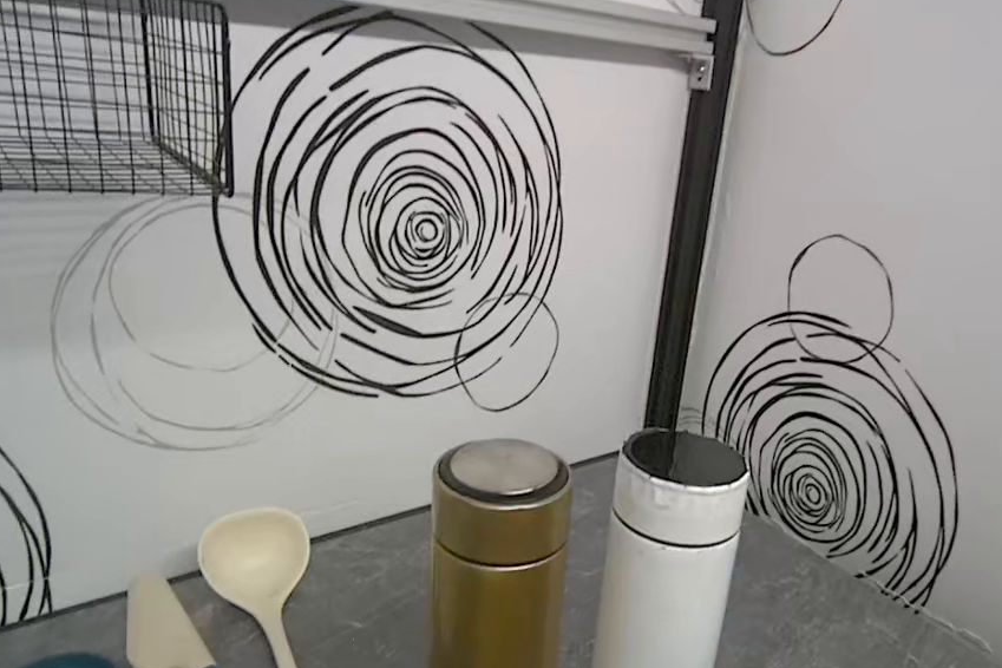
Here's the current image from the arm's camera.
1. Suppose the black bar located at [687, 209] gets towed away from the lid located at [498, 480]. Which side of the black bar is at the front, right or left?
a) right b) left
a) right
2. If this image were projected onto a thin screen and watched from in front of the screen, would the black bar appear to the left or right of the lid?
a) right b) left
a) right
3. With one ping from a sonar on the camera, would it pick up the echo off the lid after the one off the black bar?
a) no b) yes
a) no
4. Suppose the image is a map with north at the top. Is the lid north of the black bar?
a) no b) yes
a) no
